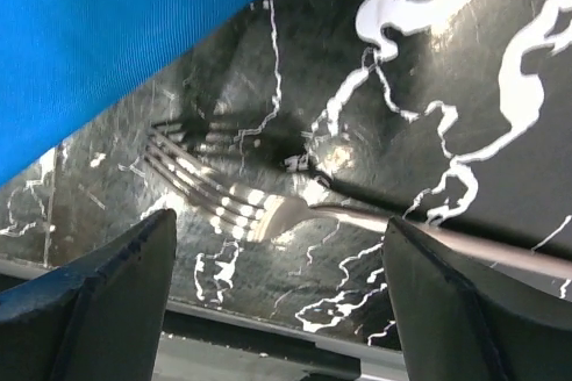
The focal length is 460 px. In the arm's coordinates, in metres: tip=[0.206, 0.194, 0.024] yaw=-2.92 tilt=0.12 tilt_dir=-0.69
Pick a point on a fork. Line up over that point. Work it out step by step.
Fork: at (241, 210)
Where the gripper would land: (275, 217)
Offset right in the image ≈ -0.011 m
Offset up in the image ≈ 0.002 m
Image right, in the arm's axes = (cos(yaw), sin(yaw)) = (cos(-2.92), sin(-2.92)) = (-0.976, -0.220)
Image up, in the arm's axes = (-sin(yaw), cos(yaw)) = (0.220, -0.976)
Move = offset right × image right + offset up × image up = -0.011 × (-0.976, -0.220) + 0.002 × (0.220, -0.976) = (0.011, 0.000) m
Goal = tip + move = (0.206, 0.194) + (0.011, 0.000) = (0.217, 0.194) m
Distance to move = √(0.011² + 0.000²) = 0.011 m
Lined up before moving (within 0.02 m)? 0.011 < 0.02, so yes
